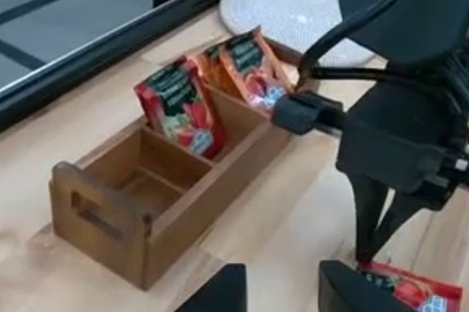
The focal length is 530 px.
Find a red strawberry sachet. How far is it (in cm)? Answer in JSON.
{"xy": [424, 294], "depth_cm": 36.3}
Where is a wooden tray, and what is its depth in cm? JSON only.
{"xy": [154, 182], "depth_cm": 39.1}
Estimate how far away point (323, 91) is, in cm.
53.9
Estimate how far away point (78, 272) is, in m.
0.335
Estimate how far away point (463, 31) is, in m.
0.238
